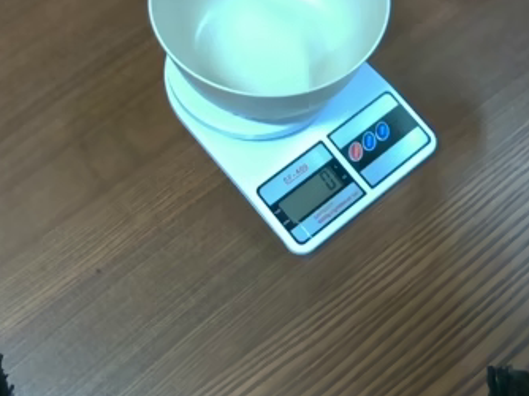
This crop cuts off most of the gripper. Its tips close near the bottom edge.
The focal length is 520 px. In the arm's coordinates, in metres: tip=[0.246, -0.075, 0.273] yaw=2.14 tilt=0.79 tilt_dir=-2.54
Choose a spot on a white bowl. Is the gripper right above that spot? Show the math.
White bowl: at (270, 2)
Where the gripper would land: (269, 390)
Gap right in the picture ≈ 0.000 m
Gap up in the picture ≈ 0.302 m
Picture right, in the arm's axes = (cos(yaw), sin(yaw)) = (cos(2.14), sin(2.14)) = (-0.539, 0.842)
Picture up, in the arm's axes = (-sin(yaw), cos(yaw)) = (-0.842, -0.539)
Move = gap right * picture right + gap up * picture up = 0.000 * (-0.539, 0.842) + 0.302 * (-0.842, -0.539) = (-0.254, -0.163) m
Goal = tip + move = (0.246, -0.075) + (-0.254, -0.163) = (-0.008, -0.238) m
Distance to move = sqrt((-0.254)^2 + (-0.163)^2) = 0.302 m
Lined up (within 0.02 m)? 0.302 >= 0.02, so no
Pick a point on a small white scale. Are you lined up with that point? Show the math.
Small white scale: at (312, 168)
Where the gripper would land: (269, 390)
Gap right in the picture ≈ 0.033 m
Gap up in the picture ≈ 0.162 m
Picture right, in the arm's axes = (cos(yaw), sin(yaw)) = (cos(2.14), sin(2.14)) = (-0.539, 0.842)
Picture up, in the arm's axes = (-sin(yaw), cos(yaw)) = (-0.842, -0.539)
Move = gap right * picture right + gap up * picture up = 0.033 * (-0.539, 0.842) + 0.162 * (-0.842, -0.539) = (-0.154, -0.060) m
Goal = tip + move = (0.246, -0.075) + (-0.154, -0.060) = (0.092, -0.135) m
Distance to move = sqrt((-0.154)^2 + (-0.060)^2) = 0.165 m
Lined up (within 0.02 m)? 0.165 >= 0.02, so no
